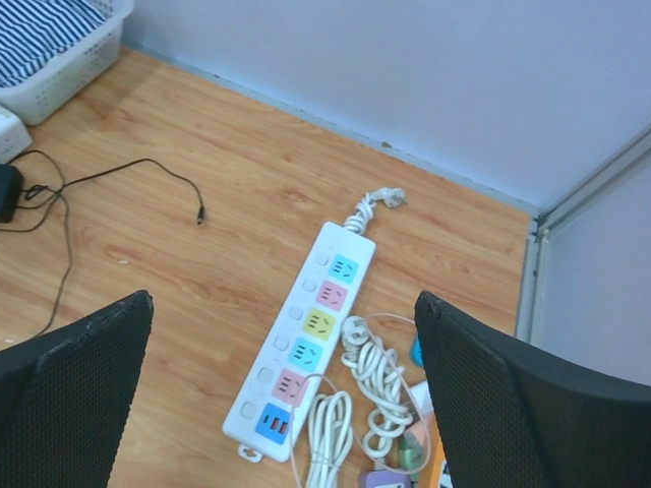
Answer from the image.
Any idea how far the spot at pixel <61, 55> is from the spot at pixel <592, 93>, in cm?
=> 69.6 centimetres
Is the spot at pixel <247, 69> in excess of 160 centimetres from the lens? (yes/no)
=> no
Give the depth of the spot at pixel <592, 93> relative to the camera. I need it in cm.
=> 57.8 centimetres
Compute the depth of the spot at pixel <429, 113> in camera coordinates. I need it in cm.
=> 68.0 centimetres
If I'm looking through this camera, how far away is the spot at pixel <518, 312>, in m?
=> 0.645 metres
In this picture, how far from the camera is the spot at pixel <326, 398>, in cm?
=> 50.1 centimetres
